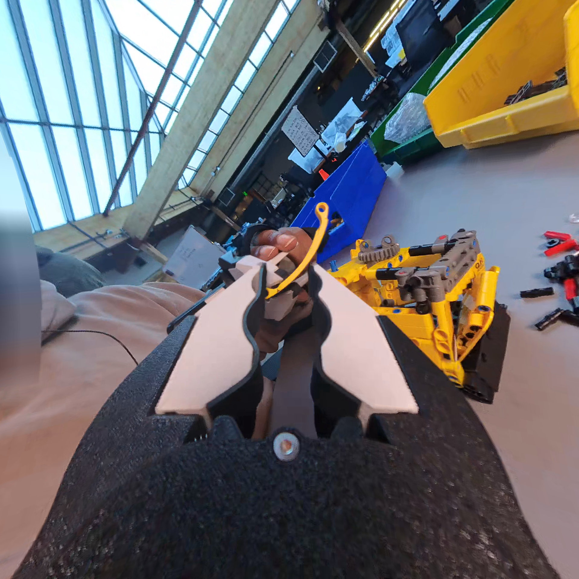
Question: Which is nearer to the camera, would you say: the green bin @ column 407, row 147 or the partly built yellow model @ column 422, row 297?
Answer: The partly built yellow model.

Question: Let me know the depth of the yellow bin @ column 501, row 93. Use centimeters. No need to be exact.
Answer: About 35 cm.

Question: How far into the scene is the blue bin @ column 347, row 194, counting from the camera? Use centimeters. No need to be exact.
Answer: About 48 cm.

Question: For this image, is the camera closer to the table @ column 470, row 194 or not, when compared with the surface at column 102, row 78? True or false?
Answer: True.

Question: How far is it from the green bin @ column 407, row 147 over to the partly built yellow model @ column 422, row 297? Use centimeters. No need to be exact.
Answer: About 50 cm.

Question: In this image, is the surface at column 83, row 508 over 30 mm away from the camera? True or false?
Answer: True.

